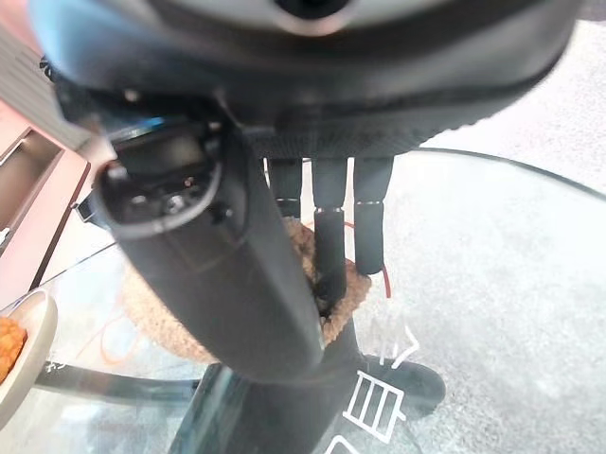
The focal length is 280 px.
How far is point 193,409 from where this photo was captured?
18.6 centimetres

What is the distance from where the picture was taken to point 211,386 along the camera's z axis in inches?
7.47

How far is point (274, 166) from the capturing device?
0.11m

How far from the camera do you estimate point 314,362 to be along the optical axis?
0.273 ft

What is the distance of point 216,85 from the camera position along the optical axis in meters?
0.05

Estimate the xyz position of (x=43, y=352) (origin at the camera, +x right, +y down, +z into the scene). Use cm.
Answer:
(-28.2, 12.6, 30.7)

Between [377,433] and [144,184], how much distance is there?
0.452 ft

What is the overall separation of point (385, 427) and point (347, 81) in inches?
5.51

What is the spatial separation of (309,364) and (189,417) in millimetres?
151

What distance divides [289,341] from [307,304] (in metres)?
0.01

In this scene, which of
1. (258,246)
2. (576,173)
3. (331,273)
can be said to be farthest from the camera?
(576,173)

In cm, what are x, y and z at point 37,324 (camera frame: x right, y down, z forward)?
(-32.2, 10.7, 34.3)

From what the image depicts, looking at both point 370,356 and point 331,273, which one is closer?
point 331,273

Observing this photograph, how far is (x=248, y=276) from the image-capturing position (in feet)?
0.20

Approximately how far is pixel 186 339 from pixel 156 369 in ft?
0.49

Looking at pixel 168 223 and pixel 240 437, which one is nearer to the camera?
pixel 168 223

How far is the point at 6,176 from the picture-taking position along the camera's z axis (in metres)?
1.64

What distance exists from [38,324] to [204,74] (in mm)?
436

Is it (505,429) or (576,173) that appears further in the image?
(576,173)

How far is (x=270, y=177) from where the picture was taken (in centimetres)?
11.3

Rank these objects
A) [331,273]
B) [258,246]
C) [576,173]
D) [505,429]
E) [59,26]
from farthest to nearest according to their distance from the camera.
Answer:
[576,173]
[505,429]
[331,273]
[258,246]
[59,26]

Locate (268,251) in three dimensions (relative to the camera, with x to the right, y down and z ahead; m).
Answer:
(-0.008, 0.003, 0.064)

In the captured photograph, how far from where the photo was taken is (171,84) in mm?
48
